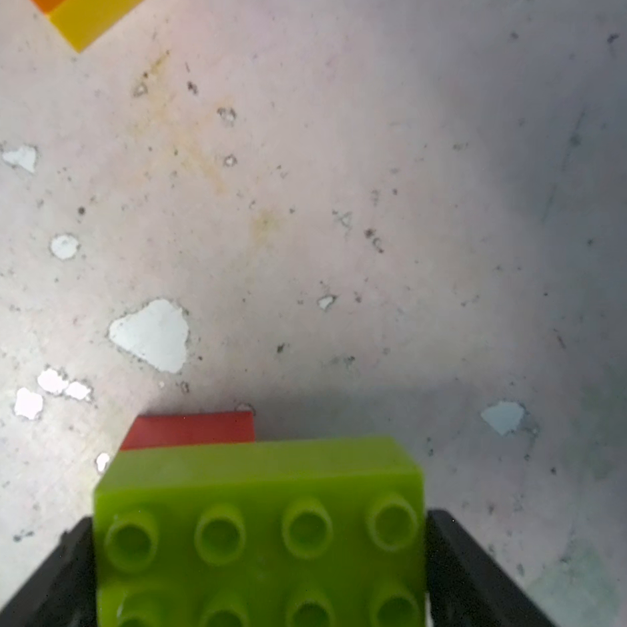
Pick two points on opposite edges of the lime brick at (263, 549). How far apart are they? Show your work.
Physical size ≈ 6.3 cm
Opposite edges: (95, 549), (425, 549)
Size in the image = 425 − 95 = 330 px
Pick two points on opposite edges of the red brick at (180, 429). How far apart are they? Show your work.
Physical size ≈ 3.2 cm
Opposite edges: (127, 434), (253, 424)
Size in the image = √((253 − 127)² + (434 − 424)²) = 126 px
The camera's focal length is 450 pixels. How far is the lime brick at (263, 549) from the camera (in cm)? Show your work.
Distance from the camera = focal length × physical size ÷ size in the image = 450 × 6.3 ÷ 330 = 8.6 cm
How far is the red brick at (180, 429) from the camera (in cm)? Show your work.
Distance from the camera = focal length × physical size ÷ size in the image = 450 × 3.2 ÷ 126 = 11.4 cm
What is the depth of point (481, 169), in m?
0.125
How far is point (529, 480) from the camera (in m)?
0.132
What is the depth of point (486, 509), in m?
0.131
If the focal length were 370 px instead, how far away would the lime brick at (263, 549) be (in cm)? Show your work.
Distance from the camera = focal length × physical size ÷ size in the image = 370 × 6.3 ÷ 330 = 7.1 cm
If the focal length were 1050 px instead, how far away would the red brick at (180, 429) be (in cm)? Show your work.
Distance from the camera = focal length × physical size ÷ size in the image = 1050 × 3.2 ÷ 126 = 26.7 cm
